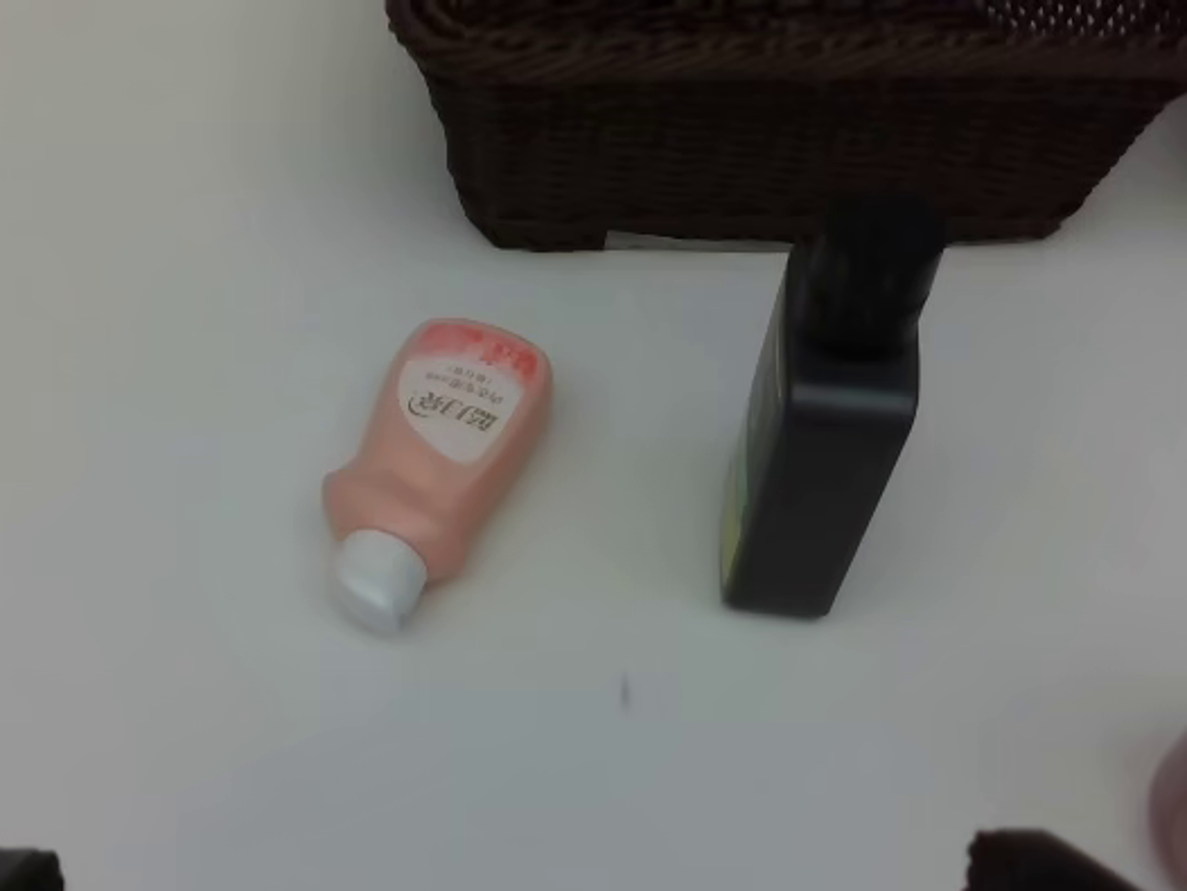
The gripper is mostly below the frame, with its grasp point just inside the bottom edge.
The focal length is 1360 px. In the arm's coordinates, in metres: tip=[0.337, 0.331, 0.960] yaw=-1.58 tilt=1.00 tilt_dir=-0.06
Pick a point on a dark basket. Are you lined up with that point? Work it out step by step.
Dark basket: at (759, 134)
Going straight down, the gripper lands: below the picture
Gap right in the picture ≈ 0.113 m
Gap up in the picture ≈ 0.342 m
Picture right, in the arm's axes = (cos(yaw), sin(yaw)) = (cos(-1.58), sin(-1.58)) = (-0.009, -1.000)
Picture up, in the arm's axes = (-sin(yaw), cos(yaw)) = (1.000, -0.009)
Move = gap right × picture right + gap up × picture up = 0.113 × (-0.009, -1.000) + 0.342 × (1.000, -0.009) = (0.341, -0.116) m
Goal = tip + move = (0.337, 0.331) + (0.341, -0.116) = (0.678, 0.215) m
Distance to move = √(0.341² + (-0.116)²) = 0.360 m
Lined up (within 0.02 m)? 0.360 ≥ 0.02, so no
